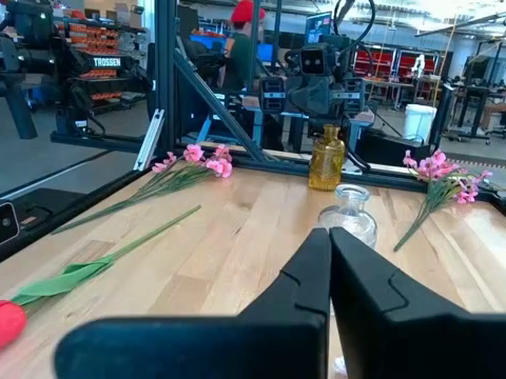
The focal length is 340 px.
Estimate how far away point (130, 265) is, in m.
0.39
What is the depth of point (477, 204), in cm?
71.0
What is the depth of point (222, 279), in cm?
38.3
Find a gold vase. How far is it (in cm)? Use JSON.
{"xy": [328, 158], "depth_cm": 67.4}
